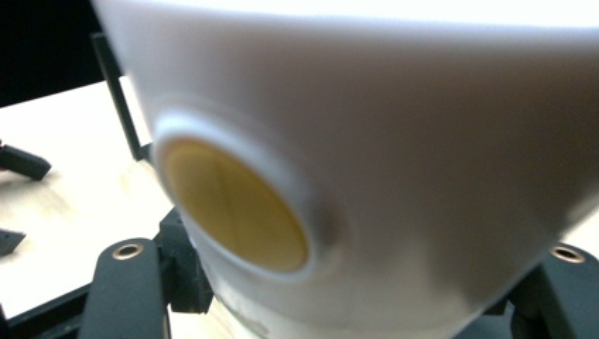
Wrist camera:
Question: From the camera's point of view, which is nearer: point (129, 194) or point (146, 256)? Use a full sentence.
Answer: Between point (146, 256) and point (129, 194), the nearer to the camera turns out to be point (146, 256).

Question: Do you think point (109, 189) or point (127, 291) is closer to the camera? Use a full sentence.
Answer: For point (109, 189) versus point (127, 291), closer to the camera is point (127, 291).

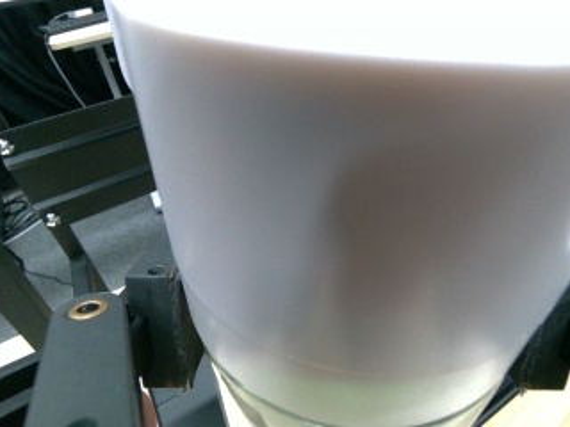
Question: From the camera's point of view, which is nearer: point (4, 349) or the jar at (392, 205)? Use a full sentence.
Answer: Between the jar at (392, 205) and point (4, 349), the nearer to the camera turns out to be the jar at (392, 205).

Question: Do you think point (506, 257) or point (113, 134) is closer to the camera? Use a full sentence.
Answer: For point (506, 257) versus point (113, 134), closer to the camera is point (506, 257).

